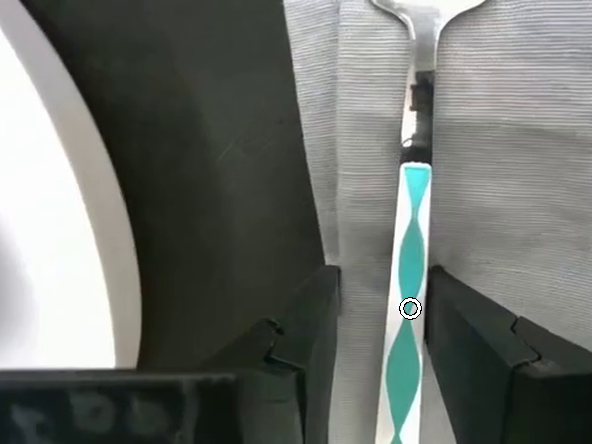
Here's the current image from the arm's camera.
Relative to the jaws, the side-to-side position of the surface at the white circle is 0.5 centimetres to the right.
